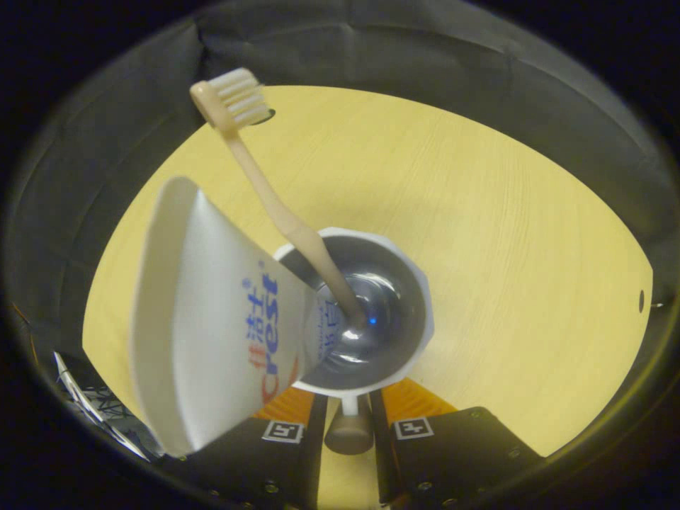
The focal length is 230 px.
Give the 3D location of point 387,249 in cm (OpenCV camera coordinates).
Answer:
(2.1, -0.3, 10.0)

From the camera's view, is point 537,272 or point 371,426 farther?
point 537,272

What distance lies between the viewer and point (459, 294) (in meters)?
0.190

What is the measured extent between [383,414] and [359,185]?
226mm

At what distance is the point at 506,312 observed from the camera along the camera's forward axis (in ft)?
0.583

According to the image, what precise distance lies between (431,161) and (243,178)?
22.9 centimetres

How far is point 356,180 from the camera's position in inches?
9.24

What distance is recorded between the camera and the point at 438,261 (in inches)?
7.93

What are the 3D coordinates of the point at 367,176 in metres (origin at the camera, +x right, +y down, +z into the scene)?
(0.030, -0.098, 0.236)

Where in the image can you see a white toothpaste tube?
(210,333)

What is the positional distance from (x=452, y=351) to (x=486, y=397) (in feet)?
0.265

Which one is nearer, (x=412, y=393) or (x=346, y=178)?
(x=412, y=393)

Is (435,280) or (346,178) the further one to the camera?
(346,178)

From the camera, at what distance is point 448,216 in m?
0.215

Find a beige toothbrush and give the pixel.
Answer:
(265, 199)

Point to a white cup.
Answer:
(355, 312)

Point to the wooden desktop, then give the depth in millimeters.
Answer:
(500, 234), 204 millimeters

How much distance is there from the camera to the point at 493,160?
0.237 metres

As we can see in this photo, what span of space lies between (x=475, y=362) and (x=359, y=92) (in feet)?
1.538

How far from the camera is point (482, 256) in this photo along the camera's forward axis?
0.198 metres

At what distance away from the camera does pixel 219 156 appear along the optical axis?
0.883ft
